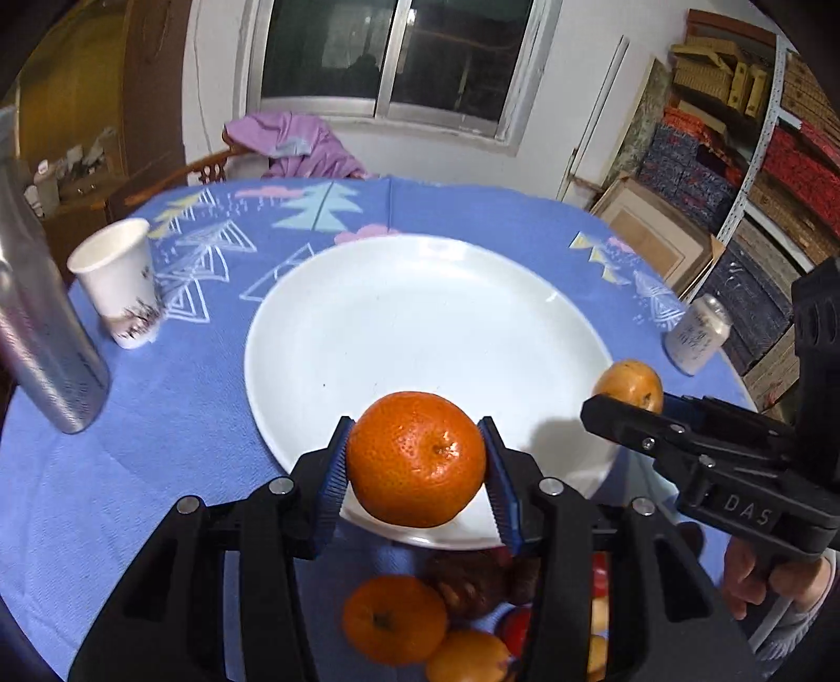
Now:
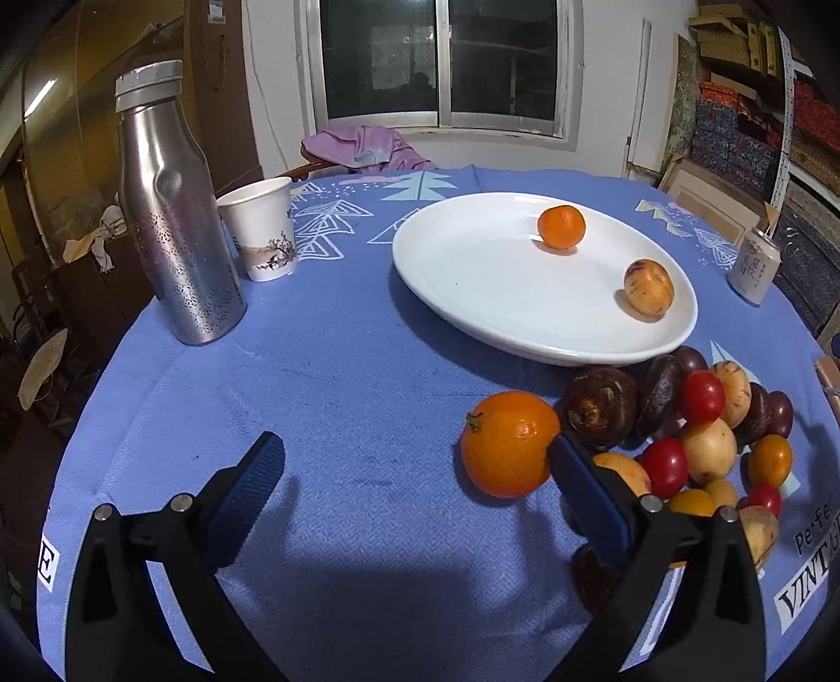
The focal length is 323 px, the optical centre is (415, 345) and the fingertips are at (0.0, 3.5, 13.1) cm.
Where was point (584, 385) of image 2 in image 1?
[444, 574]
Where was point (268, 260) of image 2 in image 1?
[127, 329]
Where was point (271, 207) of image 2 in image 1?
[124, 271]
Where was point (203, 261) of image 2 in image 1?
[52, 353]
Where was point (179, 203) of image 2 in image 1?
[15, 301]
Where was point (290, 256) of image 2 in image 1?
[151, 321]
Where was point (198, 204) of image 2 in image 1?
[37, 297]
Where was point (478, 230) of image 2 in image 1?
[368, 289]
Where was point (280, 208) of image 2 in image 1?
[133, 271]
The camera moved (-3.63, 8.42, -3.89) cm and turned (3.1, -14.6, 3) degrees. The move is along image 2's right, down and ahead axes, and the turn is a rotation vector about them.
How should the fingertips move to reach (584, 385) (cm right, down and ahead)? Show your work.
In image 1: (444, 574)
Lens distortion: too large to triangulate
Estimated depth ≈ 14.1 cm
Right of the camera ≈ 8.2 cm
Down from the camera ≈ 1.9 cm
From the fingertips = (right, down, depth) − fingertips = (8.2, 1.9, 14.1) − (0.0, 3.5, 13.1) = (8.2, -1.6, 1.0) cm
If I closed now, would that point be between the fingertips? no
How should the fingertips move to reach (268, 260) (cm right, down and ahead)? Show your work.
In image 1: (127, 329)
Lens distortion: too large to triangulate
Estimated depth ≈ 26.0 cm
Right of the camera ≈ -13.1 cm
Down from the camera ≈ -7.6 cm
From the fingertips = (right, down, depth) − fingertips = (-13.1, -7.6, 26.0) − (0.0, 3.5, 13.1) = (-13.1, -11.1, 12.9) cm
If I closed now, would that point be between the fingertips? no
